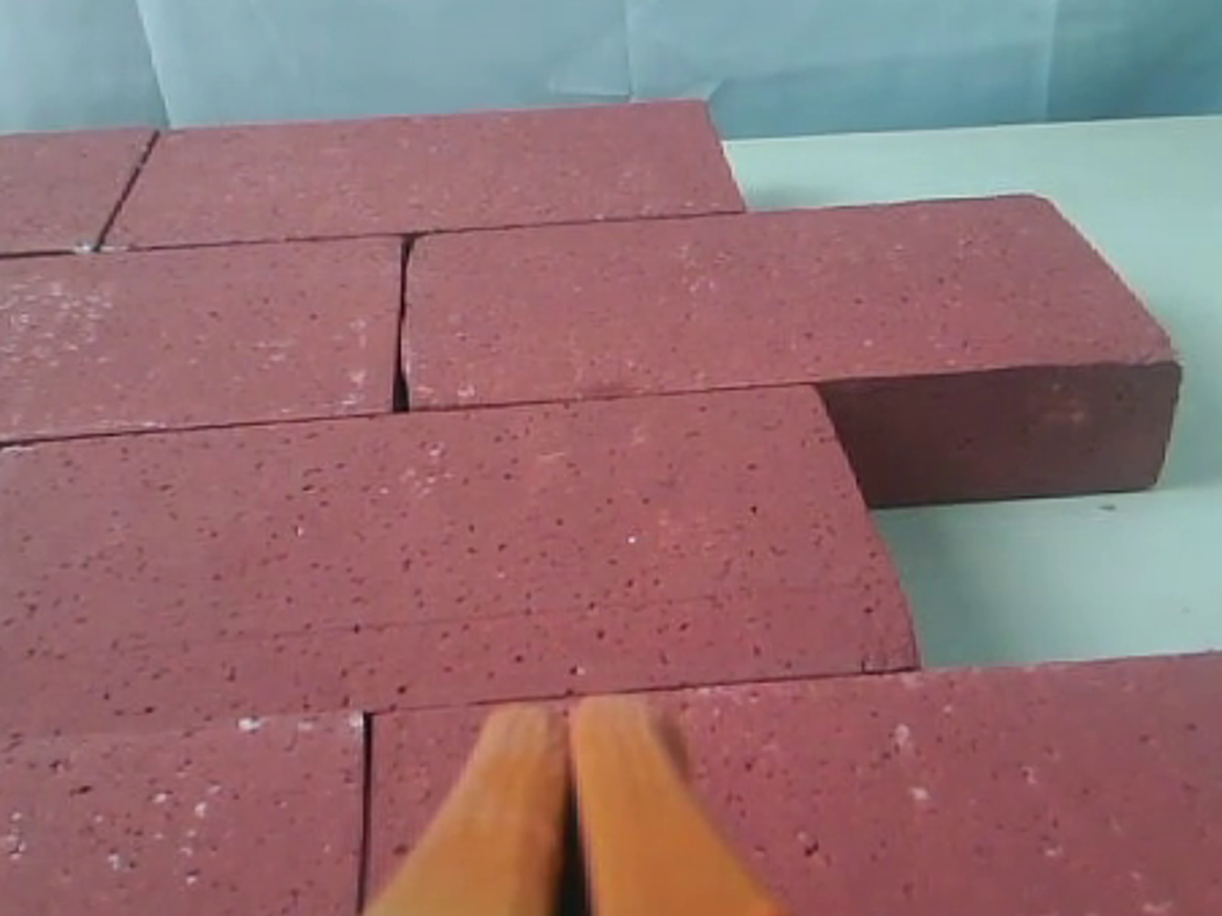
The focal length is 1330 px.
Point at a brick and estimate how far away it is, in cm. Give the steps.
Pixel: (984, 361)
Edge pixels: (409, 386), (1166, 336)
Span in the image = √((1166 - 409)² + (386 - 336)²) = 759 px
True span ≈ 23.1 cm
Distance from the camera = focal length · true span / span in the image = 1330 · 23.1 / 759 = 40.5 cm
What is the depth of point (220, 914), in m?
0.25
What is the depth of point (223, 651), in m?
0.31
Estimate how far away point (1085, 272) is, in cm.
44.3
